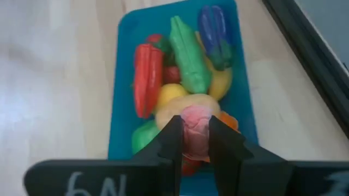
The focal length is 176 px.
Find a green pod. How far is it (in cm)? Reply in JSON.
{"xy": [188, 54], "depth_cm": 18.3}
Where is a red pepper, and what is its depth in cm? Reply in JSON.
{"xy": [147, 79], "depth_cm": 17.1}
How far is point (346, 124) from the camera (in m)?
0.169
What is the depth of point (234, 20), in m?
0.168
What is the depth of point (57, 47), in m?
0.300
